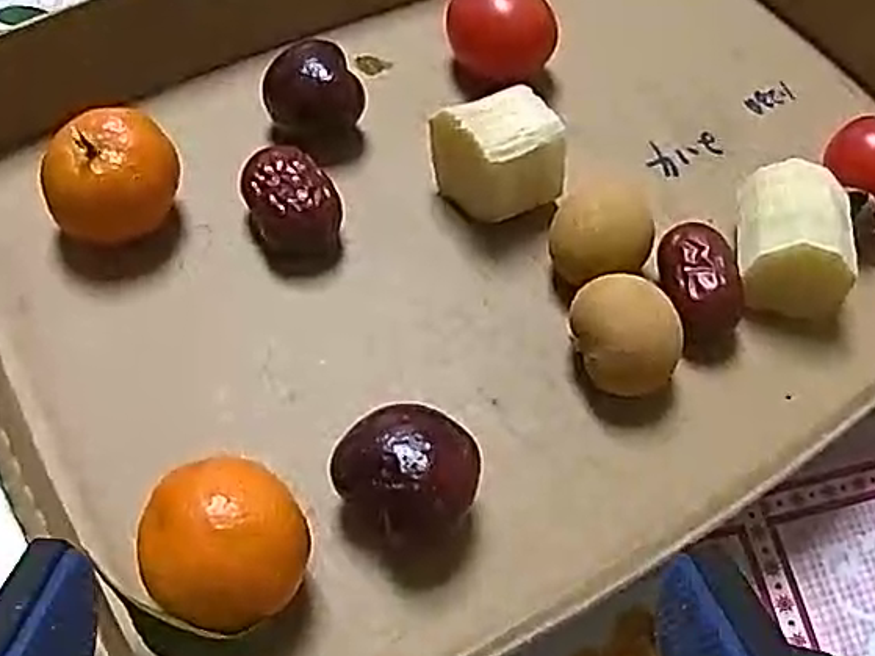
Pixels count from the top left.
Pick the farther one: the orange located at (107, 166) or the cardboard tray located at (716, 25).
the cardboard tray
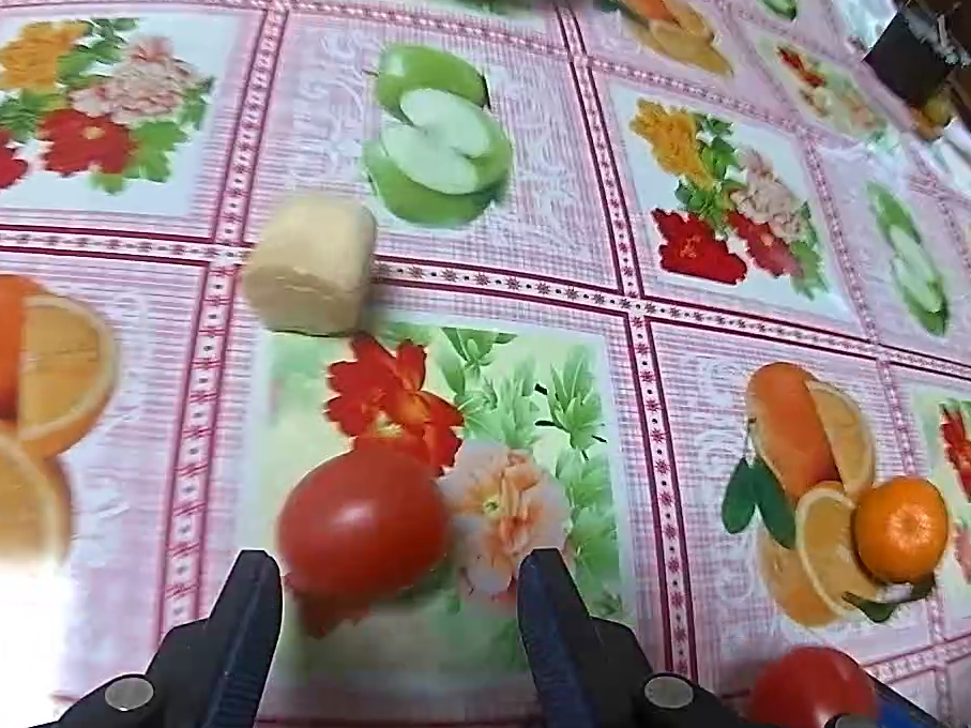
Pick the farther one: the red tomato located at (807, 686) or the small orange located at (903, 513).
the small orange
